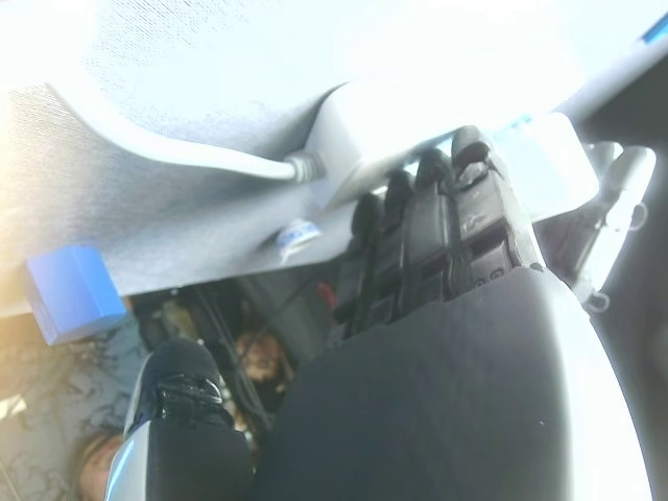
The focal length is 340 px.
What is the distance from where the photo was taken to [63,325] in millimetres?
143

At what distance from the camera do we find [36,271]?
0.467 ft

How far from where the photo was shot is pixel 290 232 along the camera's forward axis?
298 millimetres

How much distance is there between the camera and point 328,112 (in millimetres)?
141
